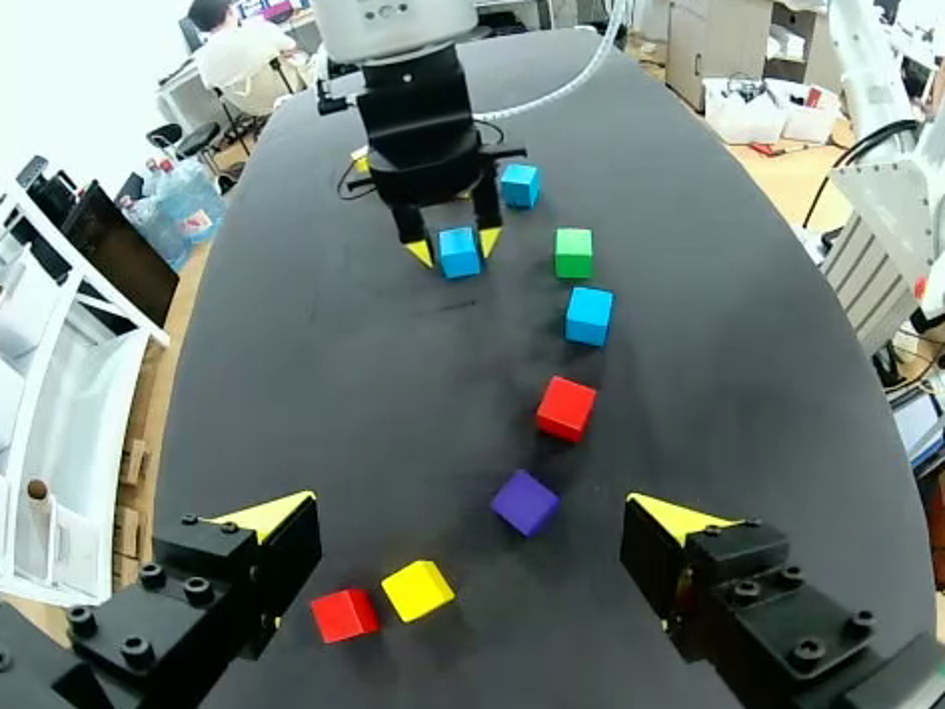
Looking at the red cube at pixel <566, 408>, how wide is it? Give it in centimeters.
3.5
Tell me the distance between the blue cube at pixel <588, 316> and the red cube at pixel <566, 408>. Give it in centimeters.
7.2
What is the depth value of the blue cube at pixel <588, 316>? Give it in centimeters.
29.3
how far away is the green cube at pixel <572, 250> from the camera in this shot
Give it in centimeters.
32.7
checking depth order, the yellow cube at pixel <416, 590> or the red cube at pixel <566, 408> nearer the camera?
yellow cube
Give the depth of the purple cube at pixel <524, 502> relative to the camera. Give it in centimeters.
23.6
